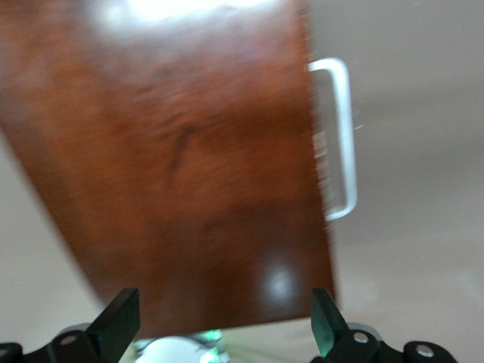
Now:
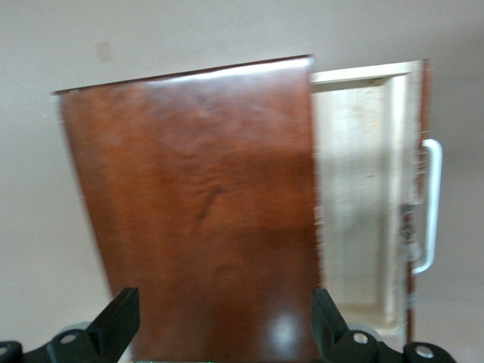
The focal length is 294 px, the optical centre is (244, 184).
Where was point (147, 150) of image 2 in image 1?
[88, 88]
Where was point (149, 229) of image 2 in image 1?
[112, 191]
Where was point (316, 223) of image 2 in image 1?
[316, 156]
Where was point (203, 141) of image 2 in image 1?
[161, 65]
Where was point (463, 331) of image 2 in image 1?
[462, 256]
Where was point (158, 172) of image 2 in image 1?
[108, 115]
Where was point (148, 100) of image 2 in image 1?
[74, 14]
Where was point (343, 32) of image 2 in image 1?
out of view
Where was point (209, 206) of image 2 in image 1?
[181, 151]
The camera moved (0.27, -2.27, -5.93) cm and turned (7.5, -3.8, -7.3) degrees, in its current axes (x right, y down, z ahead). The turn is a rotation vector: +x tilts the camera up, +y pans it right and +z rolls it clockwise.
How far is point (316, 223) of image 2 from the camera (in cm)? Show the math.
Same point in image 1: (316, 156)
Lens distortion: small
With the camera's turn undone = (316, 156) rotated by (-7.5, 3.8, 7.3) degrees = (337, 205)
Disparity in x = 337 - 316 = 21 px
Pixels from centre = 337 - 244 = 93 px
Depth = (focal length * move right - pixels from centre * move ahead) / disparity = (294 * 0.27 - 93 * (-5.93)) / 21 = (79.38 - (-551.49)) / 21 = 630.87 / 21 = 30.0 cm
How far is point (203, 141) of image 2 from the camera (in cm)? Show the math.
Same point in image 1: (161, 65)
Lens distortion: small
With the camera's turn undone = (161, 65) rotated by (-7.5, 3.8, 7.3) degrees = (197, 101)
Disparity in y = 101 - 141 = -40 px
Pixels from centre = 101 - 184 = -83 px
Depth = (focal length * move down - pixels from centre * move ahead) / disparity = (294 * (-2.27) - (-83) * (-5.93)) / (-40) = (-667.38 - 492.19) / (-40) = -1159.57 / (-40) = 29.0 cm
